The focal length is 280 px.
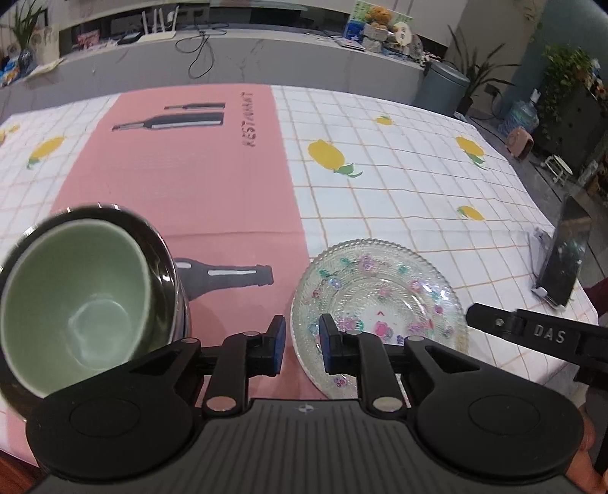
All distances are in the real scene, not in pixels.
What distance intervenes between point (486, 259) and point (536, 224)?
21.8 centimetres

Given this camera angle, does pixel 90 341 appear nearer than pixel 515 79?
Yes

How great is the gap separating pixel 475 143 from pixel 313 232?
0.502m

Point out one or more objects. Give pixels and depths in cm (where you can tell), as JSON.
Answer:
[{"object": "steel bowl", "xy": [167, 274], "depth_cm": 12.0}, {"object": "glass plate", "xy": [380, 300]}, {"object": "tablecloth", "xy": [380, 198], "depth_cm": 32.2}, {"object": "inner bowl", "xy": [72, 292], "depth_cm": 12.8}]

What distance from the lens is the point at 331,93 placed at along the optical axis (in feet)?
1.596

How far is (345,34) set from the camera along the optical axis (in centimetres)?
128.5

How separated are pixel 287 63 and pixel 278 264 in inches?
53.61

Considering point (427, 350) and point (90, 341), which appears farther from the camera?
point (90, 341)

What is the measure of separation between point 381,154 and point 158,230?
0.310 metres

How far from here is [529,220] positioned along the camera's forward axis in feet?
1.276

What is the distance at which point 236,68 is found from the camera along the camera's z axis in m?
1.167

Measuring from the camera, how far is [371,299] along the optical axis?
22.7 cm

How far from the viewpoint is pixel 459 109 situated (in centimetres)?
146.9

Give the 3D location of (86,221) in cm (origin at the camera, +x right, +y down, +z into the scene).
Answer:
(-12.0, -1.8, 12.1)

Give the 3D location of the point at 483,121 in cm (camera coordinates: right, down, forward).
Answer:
(154.7, -113.9, 189.3)

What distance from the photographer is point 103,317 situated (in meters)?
0.138

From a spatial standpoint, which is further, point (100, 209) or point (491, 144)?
point (491, 144)

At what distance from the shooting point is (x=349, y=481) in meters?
0.037
